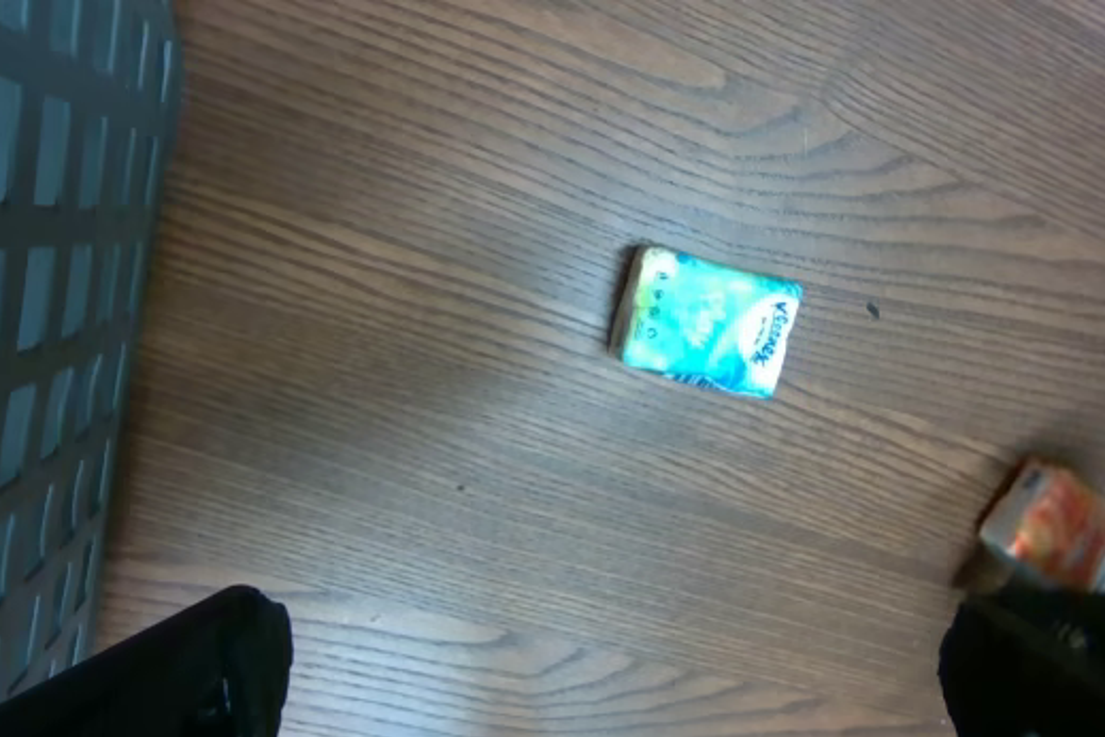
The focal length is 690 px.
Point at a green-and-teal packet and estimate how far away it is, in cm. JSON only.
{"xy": [703, 316], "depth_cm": 29.8}
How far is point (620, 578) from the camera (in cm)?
34.6
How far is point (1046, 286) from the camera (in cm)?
36.1
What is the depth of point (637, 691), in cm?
36.1
